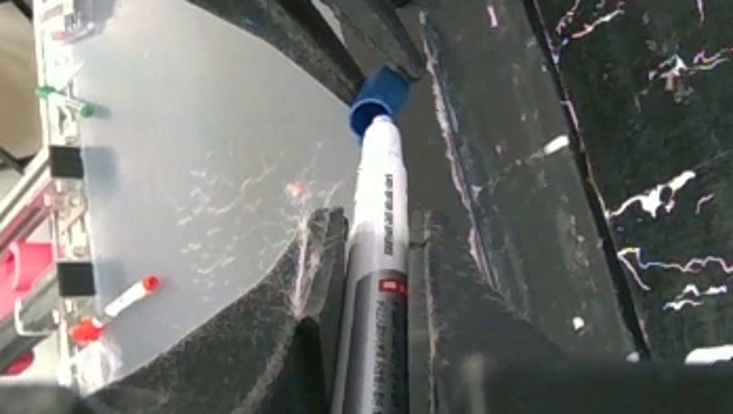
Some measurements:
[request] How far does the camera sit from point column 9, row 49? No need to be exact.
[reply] 2428 millimetres.
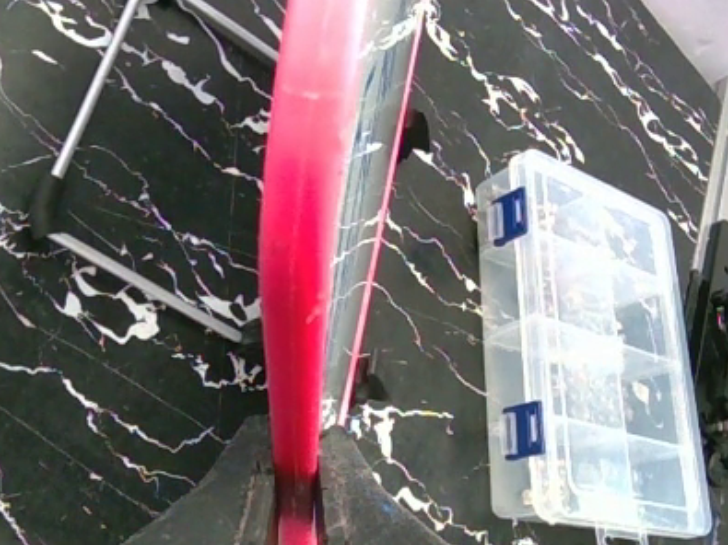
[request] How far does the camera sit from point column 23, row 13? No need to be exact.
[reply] 329 millimetres.
